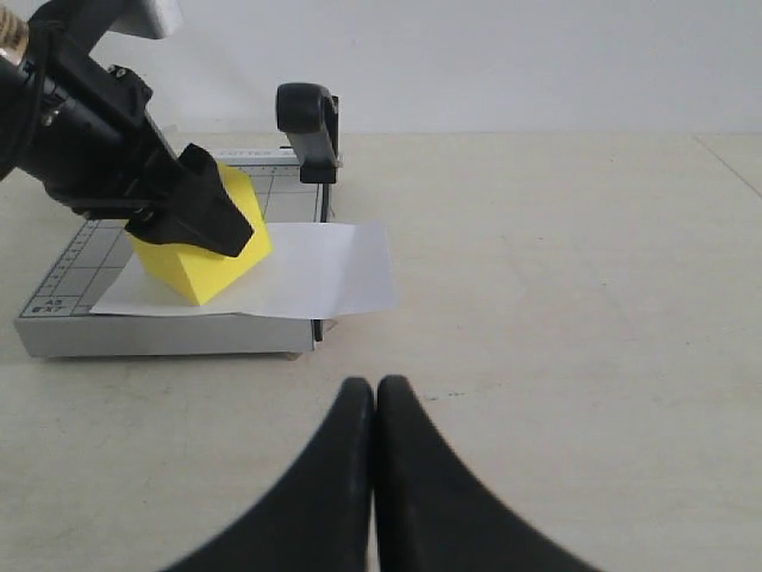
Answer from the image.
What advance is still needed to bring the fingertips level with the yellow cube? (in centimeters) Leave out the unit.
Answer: 22.8
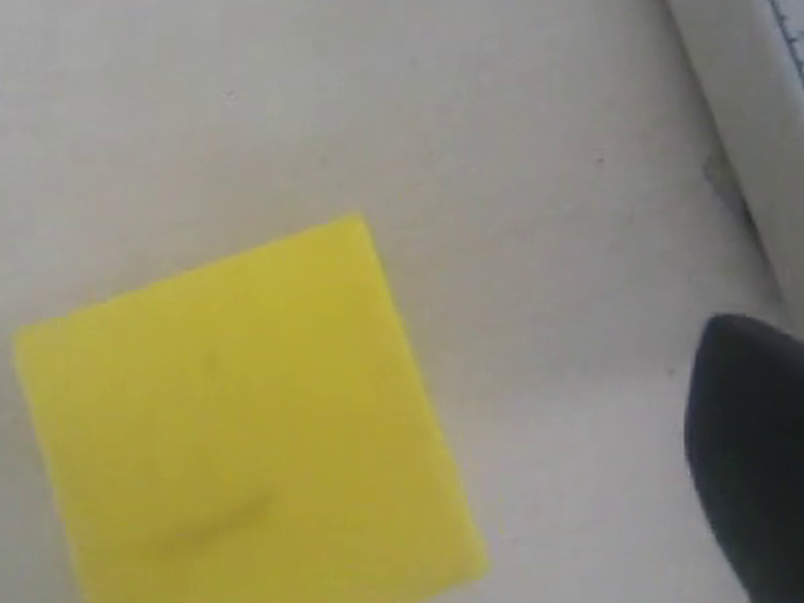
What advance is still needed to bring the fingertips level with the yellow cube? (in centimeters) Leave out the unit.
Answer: 1.8
